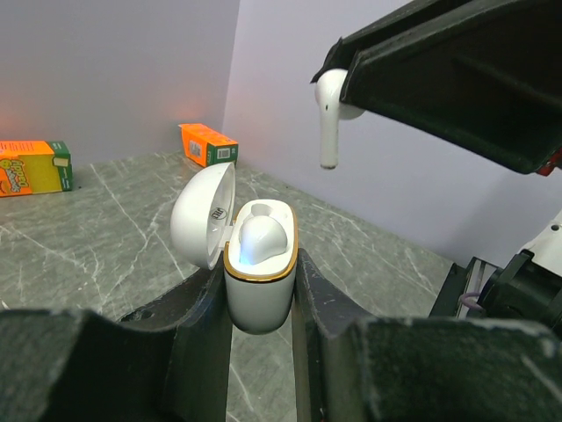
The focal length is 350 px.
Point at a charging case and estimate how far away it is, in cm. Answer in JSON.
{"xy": [204, 229], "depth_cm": 9.4}
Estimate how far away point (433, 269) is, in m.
0.63
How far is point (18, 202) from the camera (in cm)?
55.1
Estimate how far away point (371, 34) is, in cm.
11.1
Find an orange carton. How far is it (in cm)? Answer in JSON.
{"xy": [207, 147], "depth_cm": 79.7}
